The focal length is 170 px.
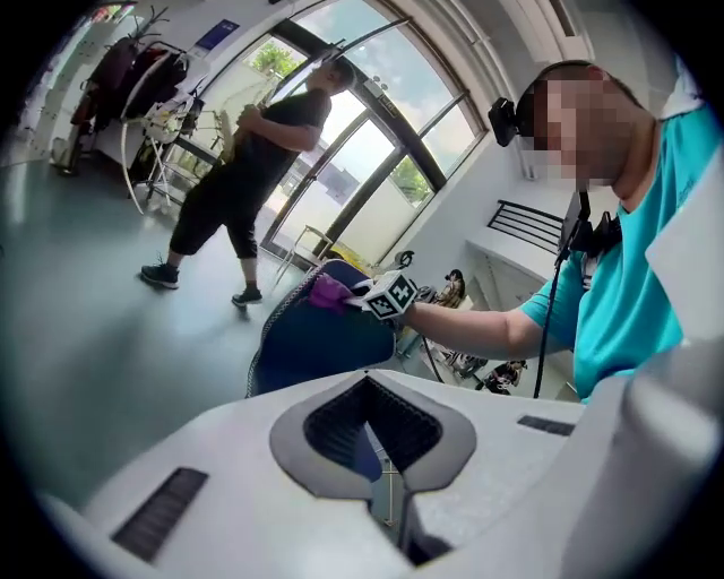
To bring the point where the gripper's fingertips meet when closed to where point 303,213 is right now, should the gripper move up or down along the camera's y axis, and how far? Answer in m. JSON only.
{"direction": "up", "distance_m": 1.048}

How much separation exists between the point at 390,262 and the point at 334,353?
2425 millimetres

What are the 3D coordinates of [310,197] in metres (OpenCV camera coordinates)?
(-0.717, -1.186, 2.079)

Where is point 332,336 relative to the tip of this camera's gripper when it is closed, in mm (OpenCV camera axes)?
(-103, 95, 375)

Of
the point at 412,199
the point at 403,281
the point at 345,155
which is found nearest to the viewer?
the point at 403,281

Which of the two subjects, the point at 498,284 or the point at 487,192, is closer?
the point at 487,192

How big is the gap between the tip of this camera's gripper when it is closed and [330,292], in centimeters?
33.6

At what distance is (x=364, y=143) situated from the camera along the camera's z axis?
1942mm

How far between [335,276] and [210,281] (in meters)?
1.28

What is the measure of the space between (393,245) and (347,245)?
0.82m

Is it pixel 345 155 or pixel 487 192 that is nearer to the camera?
pixel 345 155

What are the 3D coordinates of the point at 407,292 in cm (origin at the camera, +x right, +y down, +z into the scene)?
(8.6, 1.3, 33.1)

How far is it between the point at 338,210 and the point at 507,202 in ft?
11.34

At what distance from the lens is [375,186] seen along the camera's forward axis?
7.467 ft

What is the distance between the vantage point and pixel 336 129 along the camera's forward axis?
174.6 cm

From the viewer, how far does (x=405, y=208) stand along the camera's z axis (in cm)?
267.5

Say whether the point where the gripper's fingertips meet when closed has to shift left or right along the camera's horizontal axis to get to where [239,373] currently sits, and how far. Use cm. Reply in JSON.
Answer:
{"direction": "left", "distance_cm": 69.4}

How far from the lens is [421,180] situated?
2.52 m

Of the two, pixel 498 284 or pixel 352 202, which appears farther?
pixel 498 284

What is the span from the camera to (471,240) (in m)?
3.02

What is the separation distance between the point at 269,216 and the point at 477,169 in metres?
3.56

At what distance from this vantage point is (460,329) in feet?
1.04

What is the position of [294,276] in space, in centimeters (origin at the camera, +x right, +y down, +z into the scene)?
(-93.2, -12.8, 219.2)

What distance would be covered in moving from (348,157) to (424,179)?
1.33 meters

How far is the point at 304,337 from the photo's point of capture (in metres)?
0.44

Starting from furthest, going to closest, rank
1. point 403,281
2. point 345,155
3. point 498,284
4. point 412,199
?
point 498,284 > point 412,199 > point 345,155 > point 403,281

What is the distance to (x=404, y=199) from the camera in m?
2.59
